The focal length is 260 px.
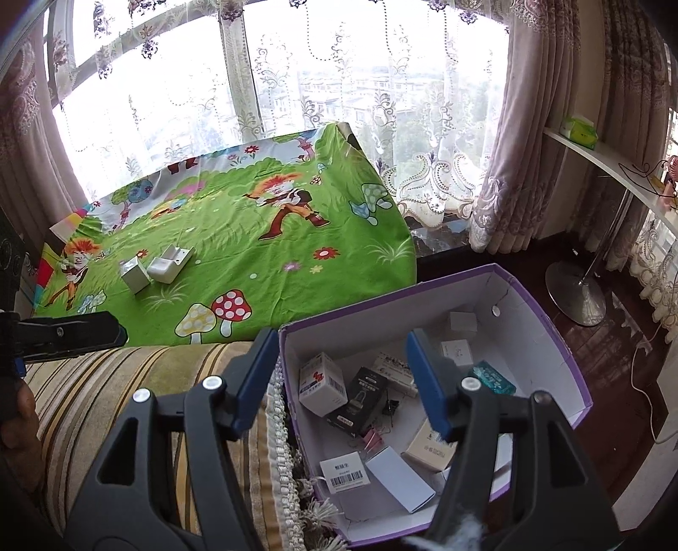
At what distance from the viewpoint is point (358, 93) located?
68.5cm

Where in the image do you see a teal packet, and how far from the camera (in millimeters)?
[491, 377], 279 millimeters

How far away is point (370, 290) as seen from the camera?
1.039 feet

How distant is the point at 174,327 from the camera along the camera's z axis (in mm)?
293

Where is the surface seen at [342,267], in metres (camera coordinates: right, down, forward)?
(-0.001, 0.006, 0.349)

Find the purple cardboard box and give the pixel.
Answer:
(563, 339)

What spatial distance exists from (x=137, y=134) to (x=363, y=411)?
3.117 ft

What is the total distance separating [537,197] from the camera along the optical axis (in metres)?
0.88

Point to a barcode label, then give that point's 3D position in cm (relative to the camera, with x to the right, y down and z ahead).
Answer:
[345,471], at (0.2, 20.3, 19.6)

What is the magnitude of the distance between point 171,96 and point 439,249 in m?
1.20

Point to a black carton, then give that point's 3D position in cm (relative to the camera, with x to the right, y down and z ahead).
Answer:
[359, 399], at (2.0, 16.1, 28.0)

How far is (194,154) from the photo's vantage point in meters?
0.69

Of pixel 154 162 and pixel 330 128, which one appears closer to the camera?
pixel 330 128

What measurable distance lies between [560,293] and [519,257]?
0.30 meters

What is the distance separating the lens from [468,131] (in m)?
0.82

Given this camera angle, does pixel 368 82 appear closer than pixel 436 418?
No

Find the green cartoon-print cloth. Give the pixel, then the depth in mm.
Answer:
(263, 271), 358 mm

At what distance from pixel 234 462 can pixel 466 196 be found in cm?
123.7

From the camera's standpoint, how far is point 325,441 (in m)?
0.27

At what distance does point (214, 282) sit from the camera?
349 mm

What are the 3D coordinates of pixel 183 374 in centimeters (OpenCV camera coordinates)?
(-13.9, 9.6, 18.1)

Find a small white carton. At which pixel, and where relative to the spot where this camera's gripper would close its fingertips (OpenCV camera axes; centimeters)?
(135, 276), offset (-34.7, -1.5, 20.4)

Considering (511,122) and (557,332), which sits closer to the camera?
(557,332)
